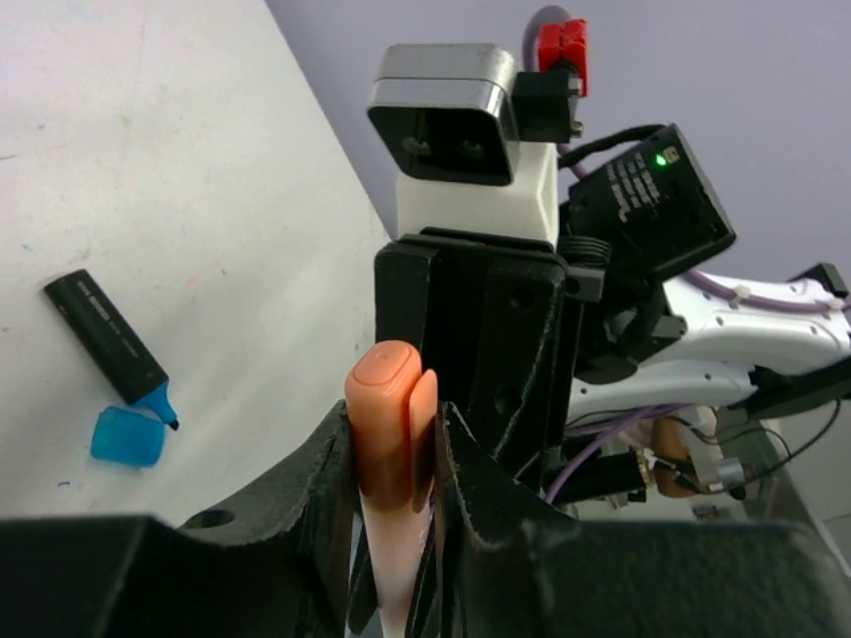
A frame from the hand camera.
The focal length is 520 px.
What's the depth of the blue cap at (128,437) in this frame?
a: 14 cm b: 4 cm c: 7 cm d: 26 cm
d
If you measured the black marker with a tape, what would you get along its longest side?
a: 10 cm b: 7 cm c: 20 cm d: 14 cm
a
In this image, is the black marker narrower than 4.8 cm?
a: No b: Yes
b
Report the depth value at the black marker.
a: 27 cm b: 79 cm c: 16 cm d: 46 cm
a
